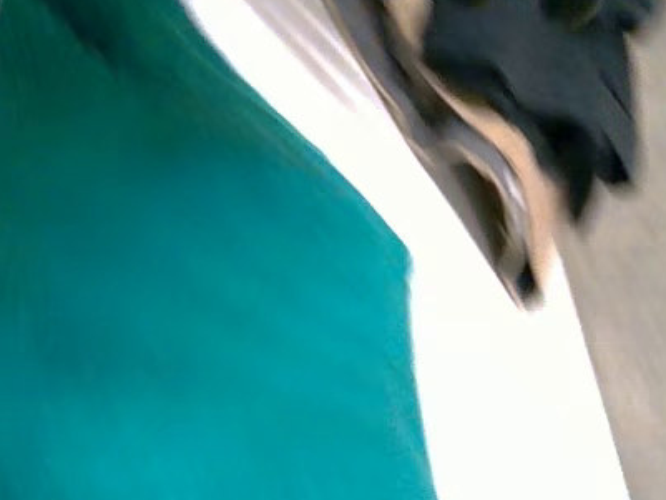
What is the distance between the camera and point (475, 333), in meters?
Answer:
approximately 0.394 meters
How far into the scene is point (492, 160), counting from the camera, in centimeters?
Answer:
approximately 40.4 centimeters
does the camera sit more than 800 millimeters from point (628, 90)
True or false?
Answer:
false
